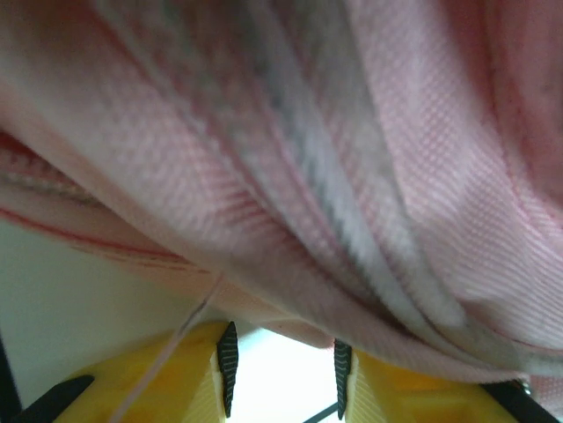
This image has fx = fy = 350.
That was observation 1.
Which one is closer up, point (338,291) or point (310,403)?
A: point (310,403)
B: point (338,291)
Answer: B
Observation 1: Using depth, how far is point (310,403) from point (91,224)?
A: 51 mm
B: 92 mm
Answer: B
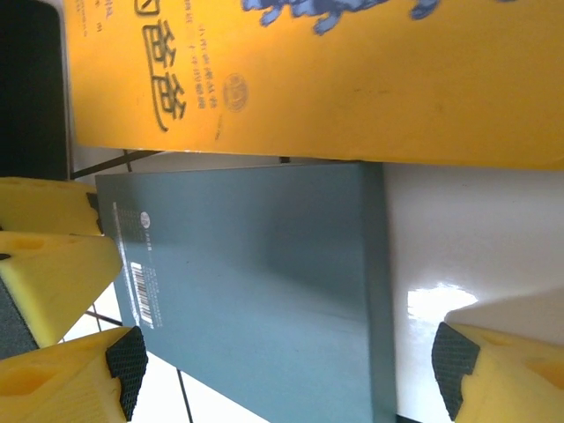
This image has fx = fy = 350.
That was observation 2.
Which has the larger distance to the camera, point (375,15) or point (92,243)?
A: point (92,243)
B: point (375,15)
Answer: A
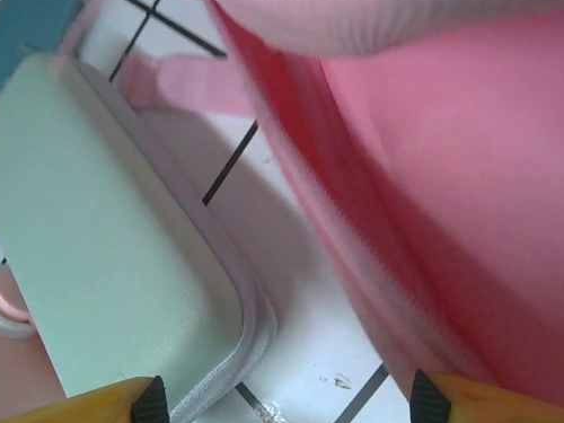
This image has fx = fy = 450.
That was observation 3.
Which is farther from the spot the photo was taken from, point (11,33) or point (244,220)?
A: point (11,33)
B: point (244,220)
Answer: A
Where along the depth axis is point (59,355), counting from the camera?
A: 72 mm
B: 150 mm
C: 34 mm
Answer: B
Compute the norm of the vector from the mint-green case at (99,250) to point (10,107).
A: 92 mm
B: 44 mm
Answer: A
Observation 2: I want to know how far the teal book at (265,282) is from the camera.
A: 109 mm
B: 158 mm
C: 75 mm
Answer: A
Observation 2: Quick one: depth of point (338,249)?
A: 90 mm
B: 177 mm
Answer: A
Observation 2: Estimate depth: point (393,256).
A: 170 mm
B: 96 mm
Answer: B
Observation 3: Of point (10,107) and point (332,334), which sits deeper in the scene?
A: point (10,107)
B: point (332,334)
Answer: A
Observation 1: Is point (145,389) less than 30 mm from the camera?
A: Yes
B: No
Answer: B
